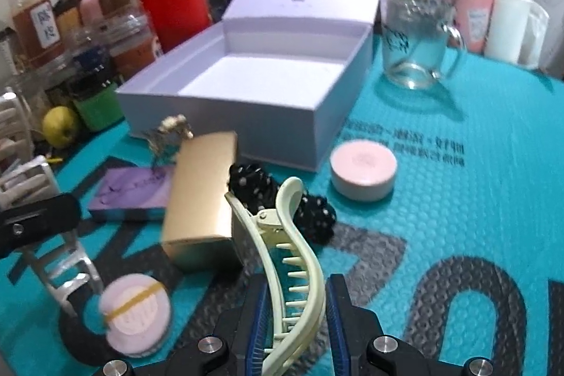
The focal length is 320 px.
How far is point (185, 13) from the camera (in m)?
0.375
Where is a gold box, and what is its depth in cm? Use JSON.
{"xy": [201, 203], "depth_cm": 19.2}
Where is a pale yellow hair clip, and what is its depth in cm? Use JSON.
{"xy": [312, 287], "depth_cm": 10.9}
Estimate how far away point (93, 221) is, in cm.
23.8
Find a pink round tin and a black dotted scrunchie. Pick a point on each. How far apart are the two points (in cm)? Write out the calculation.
Pink round tin: at (362, 172), depth ≈ 22.1 cm
Black dotted scrunchie: at (315, 218), depth ≈ 19.7 cm
Difference in the image plane ≈ 4.6 cm
Depth difference = 22.1 − 19.7 = 2.4 cm
Total distance = √(difference in the image plane² + depth difference²) = √(4.6² + 2.4²) = 5.2 cm
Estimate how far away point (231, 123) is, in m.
0.251
